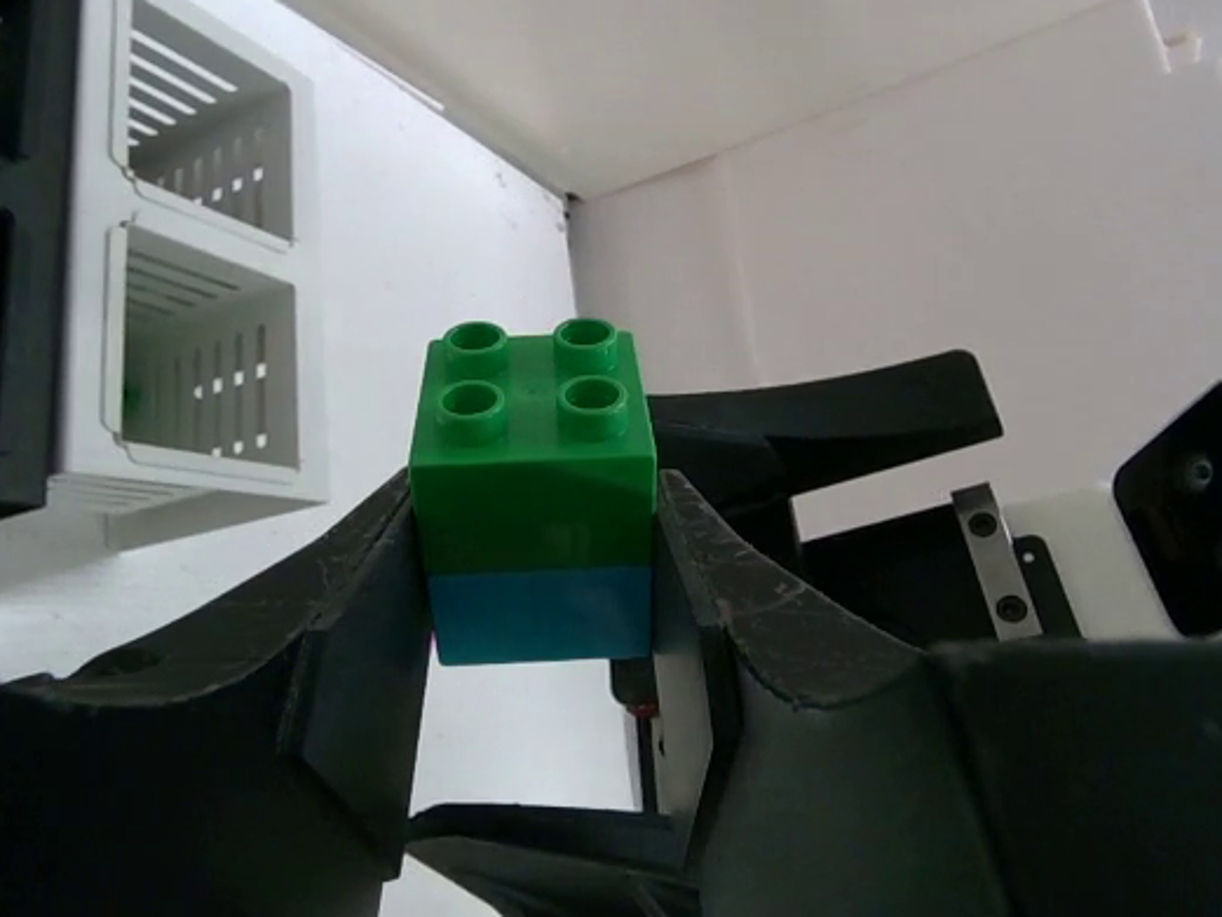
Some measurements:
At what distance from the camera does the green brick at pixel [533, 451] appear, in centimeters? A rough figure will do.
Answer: 12 cm.
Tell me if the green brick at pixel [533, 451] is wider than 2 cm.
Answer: Yes.
